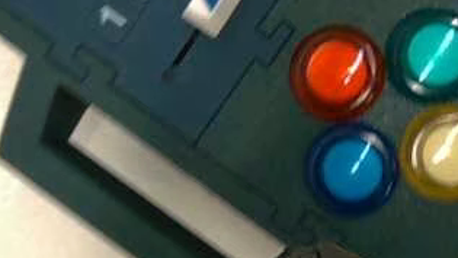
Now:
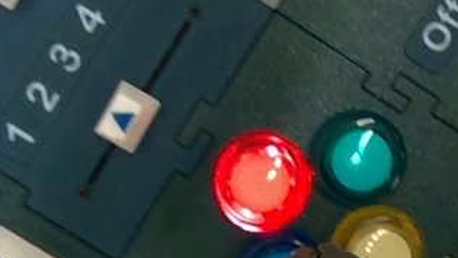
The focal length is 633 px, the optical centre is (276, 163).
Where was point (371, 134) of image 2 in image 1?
[448, 34]
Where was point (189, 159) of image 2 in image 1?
[269, 49]
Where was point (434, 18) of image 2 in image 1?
out of view
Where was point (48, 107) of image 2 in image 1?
out of view
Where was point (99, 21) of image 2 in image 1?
out of view
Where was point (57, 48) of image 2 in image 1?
out of view
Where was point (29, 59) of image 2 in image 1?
out of view
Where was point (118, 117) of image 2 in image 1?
out of view
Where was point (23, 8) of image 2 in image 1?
out of view
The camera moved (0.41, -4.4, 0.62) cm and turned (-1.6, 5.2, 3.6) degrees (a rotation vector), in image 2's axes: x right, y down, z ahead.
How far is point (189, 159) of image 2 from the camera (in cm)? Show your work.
In image 1: (269, 49)
Lens distortion: small
With the camera's turn undone = (269, 49) rotated by (1.6, -5.2, -3.6) degrees = (203, 32)
Disparity in y = 32 − 159 = -127 px
Pixels from centre = 32 − 163 = -131 px
Depth = (focal length × move down − pixels from centre × move ahead) / disparity = (633 × (-4.4) − (-131) × 0.62) / (-127) = (-2785.2 − (-81.22)) / (-127) = -2703.98 / (-127) = 21.3 cm
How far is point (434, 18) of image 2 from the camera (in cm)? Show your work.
In image 1: out of view, so can't triangulate
Depth by eye ≈ 20.9 cm
